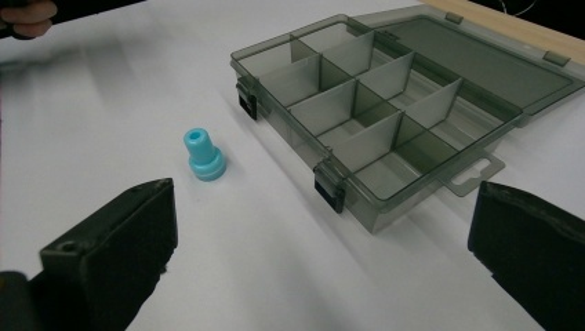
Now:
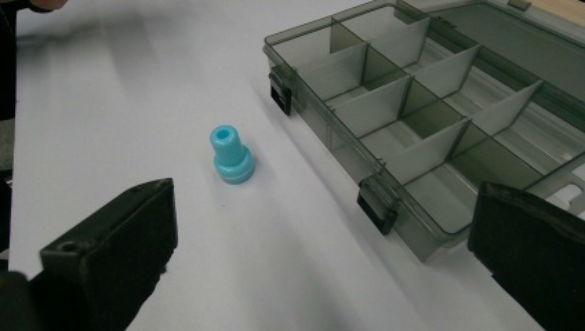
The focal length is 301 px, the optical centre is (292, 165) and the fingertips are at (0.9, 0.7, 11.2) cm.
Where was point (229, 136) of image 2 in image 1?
[200, 137]
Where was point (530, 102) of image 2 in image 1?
[457, 97]
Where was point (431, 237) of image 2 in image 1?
[371, 207]
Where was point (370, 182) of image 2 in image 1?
[322, 167]
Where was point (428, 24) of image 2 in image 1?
[373, 36]
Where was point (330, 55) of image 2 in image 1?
[288, 66]
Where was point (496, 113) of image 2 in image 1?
[427, 106]
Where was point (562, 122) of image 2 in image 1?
[482, 111]
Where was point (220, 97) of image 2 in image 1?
[193, 107]
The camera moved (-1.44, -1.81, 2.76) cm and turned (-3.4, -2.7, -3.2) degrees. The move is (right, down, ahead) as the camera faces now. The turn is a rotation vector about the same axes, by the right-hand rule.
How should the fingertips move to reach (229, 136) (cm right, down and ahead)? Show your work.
Match in image 1: (200, 137)
Lens distortion: small
With the camera's turn undone = (200, 137) rotated by (3.4, 2.7, 3.2) degrees = (217, 115)
Parallax in y = 115 - 136 = -21 px
Pixels from centre = 115 - 165 = -50 px
Depth = (focal length * move down - pixels from centre * move ahead) / parallax = (301 * (-1.81) - (-50) * 2.76) / (-21) = (-544.81 - (-138)) / (-21) = -406.81 / (-21) = 19.4 cm
Right of the camera = (x - centre x) * depth / focal length = (229 - 292) * 19.4 / 301 = -4.1 cm
Down from the camera = (y - centre y) * depth / focal length = (136 - 165) * 19.4 / 301 = -1.9 cm
Offset = (right, down, depth) - fingertips = (-4.1, -1.9, 19.4) - (0.9, 0.7, 11.2) = (-5.0, -2.6, 8.2) cm
Would closing now pinch that exact spot? no
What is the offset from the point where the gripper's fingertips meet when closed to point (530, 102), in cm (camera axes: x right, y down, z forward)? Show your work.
Match in image 1: (457, 97)
Lens distortion: small
With the camera's turn undone = (457, 97) rotated by (3.4, 2.7, 3.2) degrees = (483, 86)
Parallax in x = 483 - 530 = -47 px
Pixels from centre = 483 - 292 = 191 px
Depth = (focal length * move right - pixels from centre * move ahead) / parallax = (301 * (-1.44) - 191 * 2.76) / (-47) = (-433.44 - 527.16) / (-47) = -960.6 / (-47) = 20.4 cm
Right of the camera ~ 16.3 cm
Down from the camera ~ -4.3 cm
Offset = (right, down, depth) - fingertips = (16.3, -4.3, 20.4) - (0.9, 0.7, 11.2) = (15.4, -5.0, 9.2) cm
Would closing now pinch that exact spot? no
